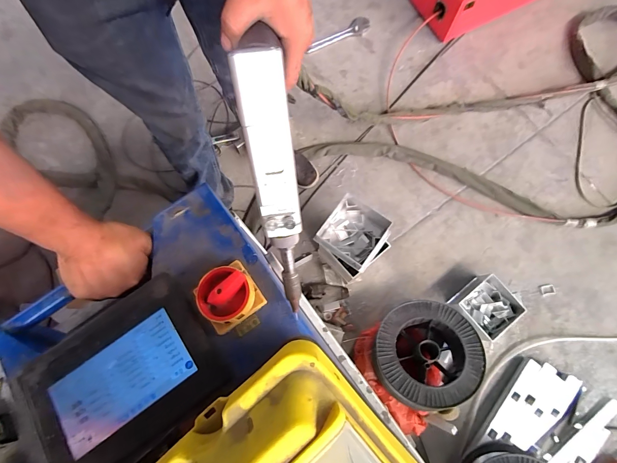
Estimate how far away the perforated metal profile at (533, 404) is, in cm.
96.1
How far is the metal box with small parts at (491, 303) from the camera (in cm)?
100.4
